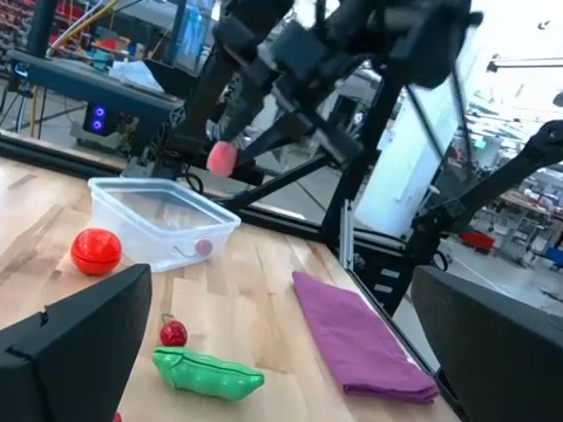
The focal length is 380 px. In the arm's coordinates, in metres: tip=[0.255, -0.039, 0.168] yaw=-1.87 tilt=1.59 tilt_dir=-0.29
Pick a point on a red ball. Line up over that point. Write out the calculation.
Red ball: pixel (96, 246)
Going straight down, the gripper lands: below the picture
Error right in the picture ≈ -0.136 m
Error up in the picture ≈ 0.297 m
Picture right, in the arm's axes = (cos(yaw), sin(yaw)) = (cos(-1.87), sin(-1.87)) = (-0.295, -0.956)
Picture up, in the arm's axes = (-sin(yaw), cos(yaw)) = (0.956, -0.295)
Move = error right × picture right + error up × picture up = -0.136 × (-0.295, -0.956) + 0.297 × (0.956, -0.295) = (0.324, 0.042) m
New position = tip + move = (0.255, -0.039) + (0.324, 0.042) = (0.579, 0.003) m
Length of the move = √(0.324² + 0.042²) = 0.327 m
Lined up before the move (within 0.02 m)? 0.327 ≥ 0.02, so no
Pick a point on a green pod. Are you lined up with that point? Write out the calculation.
Green pod: pixel (192, 371)
Going straight down, the gripper lands: below the picture
Error right in the picture ≈ 0.001 m
Error up in the picture ≈ 0.158 m
Picture right, in the arm's axes = (cos(yaw), sin(yaw)) = (cos(-1.87), sin(-1.87)) = (-0.295, -0.956)
Picture up, in the arm's axes = (-sin(yaw), cos(yaw)) = (0.956, -0.295)
Move = error right × picture right + error up × picture up = 0.001 × (-0.295, -0.956) + 0.158 × (0.956, -0.295) = (0.151, -0.048) m
New position = tip + move = (0.255, -0.039) + (0.151, -0.048) = (0.406, -0.087) m
Length of the move = √(0.151² + (-0.048)²) = 0.158 m
Lined up (within 0.02 m)? 0.158 ≥ 0.02, so no
